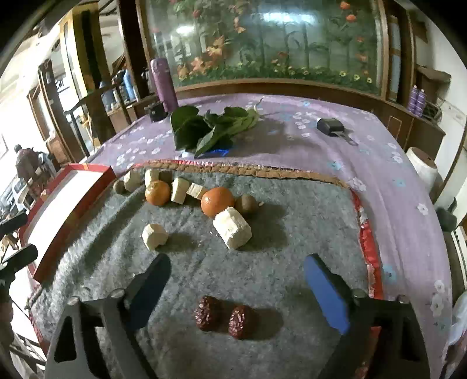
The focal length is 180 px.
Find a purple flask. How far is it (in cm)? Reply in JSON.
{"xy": [164, 84], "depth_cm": 49.9}
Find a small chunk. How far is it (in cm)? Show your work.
Position in the image: (154, 236)
Endpoints: (148, 223), (160, 246)
Apparent size = sqrt((160 - 148)**2 + (246 - 223)**2) = 26 px
Physical size ~ 2.6 cm
Distance from the camera = focal length * physical size / apparent size = 180 * 2.6 / 26 = 18.0 cm
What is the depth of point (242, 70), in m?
1.040
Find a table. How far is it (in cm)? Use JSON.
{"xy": [292, 136], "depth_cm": 31.3}
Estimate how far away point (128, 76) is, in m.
1.160
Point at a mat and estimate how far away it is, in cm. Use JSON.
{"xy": [277, 262], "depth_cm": 15.1}
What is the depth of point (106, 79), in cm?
123.7
